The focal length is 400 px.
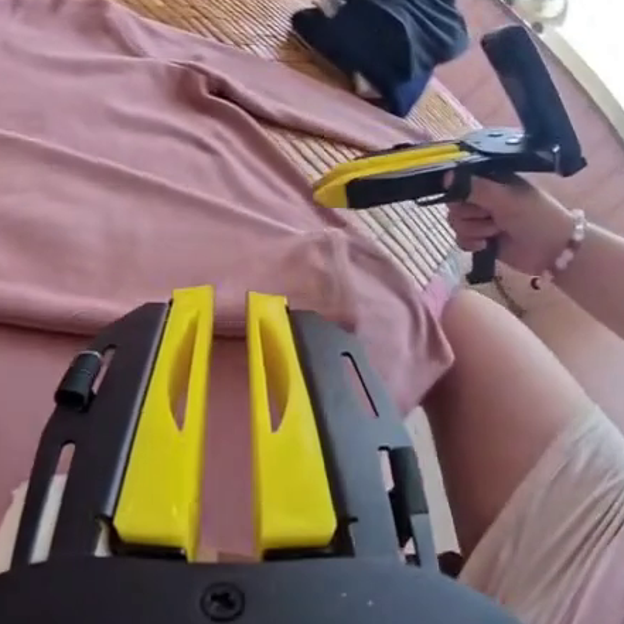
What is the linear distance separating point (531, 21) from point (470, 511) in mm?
1996

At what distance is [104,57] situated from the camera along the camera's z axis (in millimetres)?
347

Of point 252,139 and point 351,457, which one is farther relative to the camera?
point 252,139

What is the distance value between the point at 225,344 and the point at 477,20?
2020 mm

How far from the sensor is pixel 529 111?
0.837 ft

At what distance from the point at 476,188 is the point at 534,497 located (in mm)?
284

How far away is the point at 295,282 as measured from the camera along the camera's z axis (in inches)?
13.61

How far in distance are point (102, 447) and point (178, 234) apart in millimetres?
254

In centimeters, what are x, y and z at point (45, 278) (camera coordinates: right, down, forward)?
(-16.9, -2.0, 21.6)

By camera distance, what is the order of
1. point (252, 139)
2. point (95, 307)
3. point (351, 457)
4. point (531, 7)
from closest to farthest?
1. point (351, 457)
2. point (95, 307)
3. point (252, 139)
4. point (531, 7)

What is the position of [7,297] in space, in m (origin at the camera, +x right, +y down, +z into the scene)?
(-0.183, -0.007, 0.195)

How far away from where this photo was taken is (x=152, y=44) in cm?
40.2

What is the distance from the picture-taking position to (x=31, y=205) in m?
0.23

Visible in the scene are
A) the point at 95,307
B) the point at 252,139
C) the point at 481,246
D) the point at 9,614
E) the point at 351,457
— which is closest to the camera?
the point at 9,614

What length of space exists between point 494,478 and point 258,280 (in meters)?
0.32

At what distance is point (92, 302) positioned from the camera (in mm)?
230

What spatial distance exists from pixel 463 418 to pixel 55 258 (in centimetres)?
44.6

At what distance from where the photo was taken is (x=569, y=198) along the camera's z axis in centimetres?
167.8

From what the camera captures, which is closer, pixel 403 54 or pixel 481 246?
pixel 481 246

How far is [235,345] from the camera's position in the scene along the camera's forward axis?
284mm

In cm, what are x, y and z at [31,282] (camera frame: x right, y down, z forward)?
(-17.5, -1.7, 20.9)

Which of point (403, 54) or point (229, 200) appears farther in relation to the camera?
point (403, 54)

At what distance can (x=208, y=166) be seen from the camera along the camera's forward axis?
35.6cm
